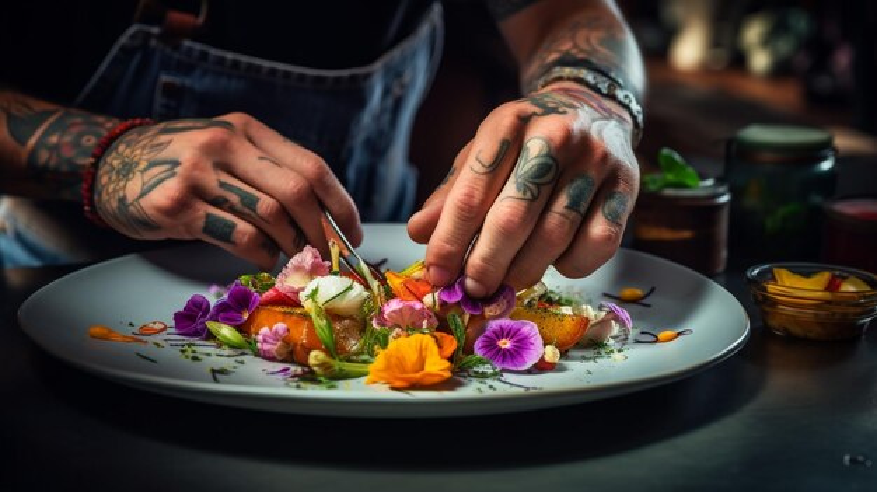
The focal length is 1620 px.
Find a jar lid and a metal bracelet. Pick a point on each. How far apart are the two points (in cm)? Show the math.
Jar lid: pixel (783, 139), depth ≈ 133.6 cm
Metal bracelet: pixel (601, 89), depth ≈ 131.7 cm
Gap in the image plane ≈ 15.7 cm
Depth gap = 133.6 - 131.7 = 1.9 cm
Total distance = sqrt(gap in the image plane^2 + depth gap^2) = sqrt(15.7^2 + 1.9^2) = 15.8 cm
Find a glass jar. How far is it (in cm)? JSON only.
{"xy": [779, 191], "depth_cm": 133.9}
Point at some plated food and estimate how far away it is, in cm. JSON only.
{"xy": [392, 324], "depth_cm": 107.9}
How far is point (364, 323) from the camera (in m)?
1.096
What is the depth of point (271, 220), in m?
1.187
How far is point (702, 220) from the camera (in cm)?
128.2
